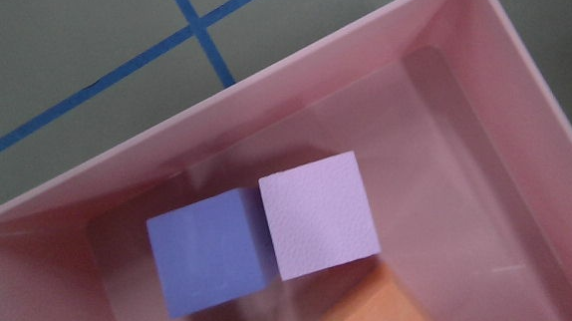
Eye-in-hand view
Q1. Which side of the photo, top or bottom, should a crop start from so that the purple block near (315,202) disappears before the orange block near (377,310)?
Options: top | bottom
A1. top

Q2. Viewed upside down, would the purple block near (315,202) look higher in the photo than the orange block near (377,310)?
Options: yes | no
A2. no

